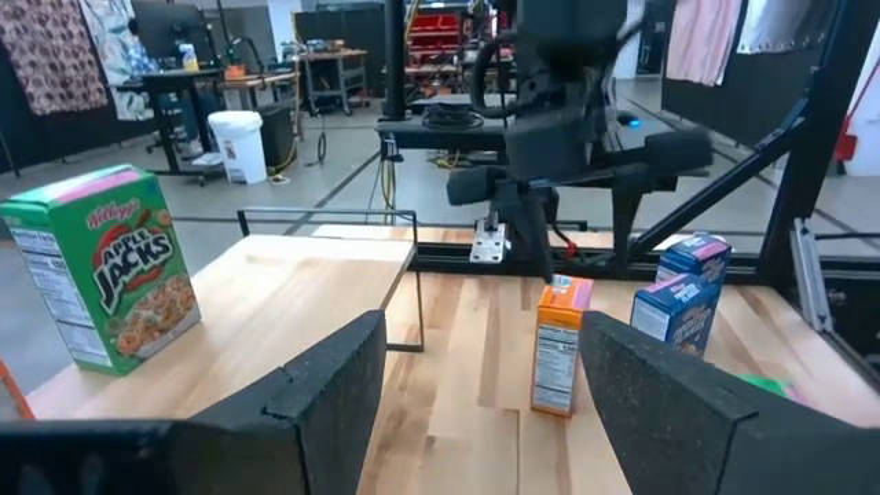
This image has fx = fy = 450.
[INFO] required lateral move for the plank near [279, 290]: Left
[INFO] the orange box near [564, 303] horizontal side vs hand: Right
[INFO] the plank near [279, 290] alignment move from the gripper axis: Left by 15.6 centimeters, down by 11.1 centimeters
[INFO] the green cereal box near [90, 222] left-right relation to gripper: Left
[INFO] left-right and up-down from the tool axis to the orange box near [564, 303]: Right by 9.8 centimeters, down by 12.7 centimeters
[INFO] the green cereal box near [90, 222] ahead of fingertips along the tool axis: 15.9 centimeters
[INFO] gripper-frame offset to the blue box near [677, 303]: Right by 19.8 centimeters, down by 12.4 centimeters, forward by 26.3 centimeters
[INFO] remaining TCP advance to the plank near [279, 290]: 26.0 centimeters
